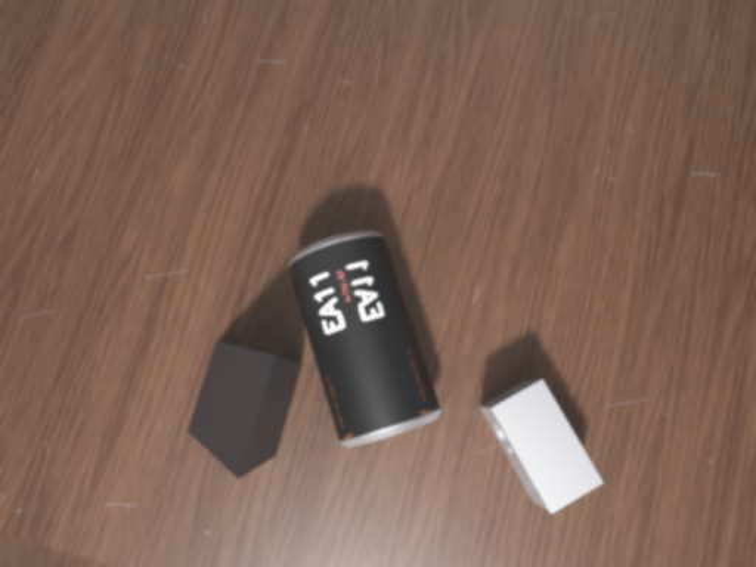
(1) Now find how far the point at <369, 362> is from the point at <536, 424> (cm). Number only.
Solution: 11
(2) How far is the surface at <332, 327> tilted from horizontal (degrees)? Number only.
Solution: 28
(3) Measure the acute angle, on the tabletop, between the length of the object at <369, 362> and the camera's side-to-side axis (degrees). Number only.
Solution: 73
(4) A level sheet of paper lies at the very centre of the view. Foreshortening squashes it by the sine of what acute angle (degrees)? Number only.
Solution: 80
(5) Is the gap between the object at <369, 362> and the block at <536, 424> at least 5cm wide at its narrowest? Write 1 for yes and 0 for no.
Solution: 0
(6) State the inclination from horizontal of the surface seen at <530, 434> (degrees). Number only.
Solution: 0
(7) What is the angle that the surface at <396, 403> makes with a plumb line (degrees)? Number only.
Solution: 78
